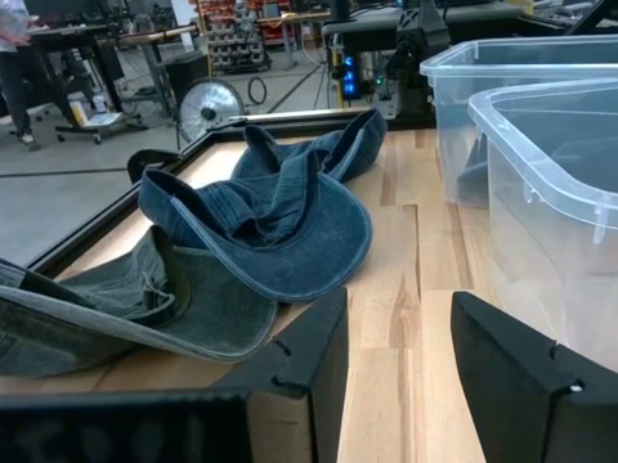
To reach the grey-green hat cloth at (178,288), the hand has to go left.
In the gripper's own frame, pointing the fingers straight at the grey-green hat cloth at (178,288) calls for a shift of 4.2 inches left and 1.7 inches down.
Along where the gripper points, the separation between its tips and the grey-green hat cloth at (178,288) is 3.7 inches.
